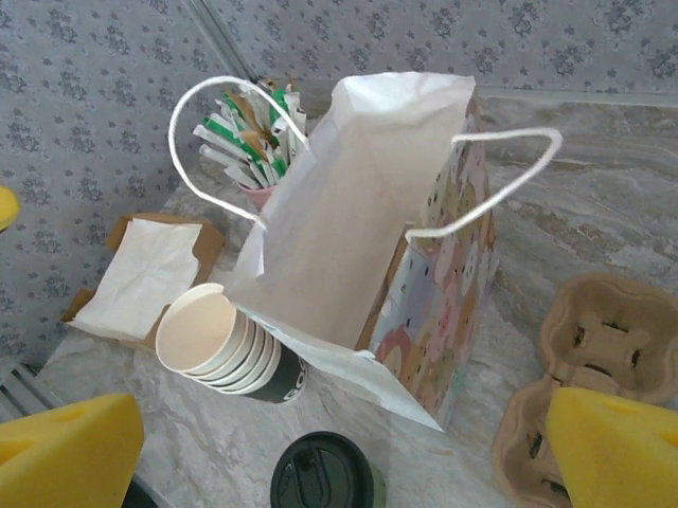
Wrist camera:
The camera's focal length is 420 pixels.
<question>Checking: how far is pixel (63, 270) from pixel (529, 44), in millimeters? Digits only.</question>
<answer>850</answer>
<question>Depth reading at pixel (168, 162), in millimeters? Digits only.</question>
<answer>858</answer>
<question>Estimate how far pixel (339, 490) lies from pixel (288, 387) in the physical scene. Use millimeters. Digits only.</question>
<answer>160</answer>
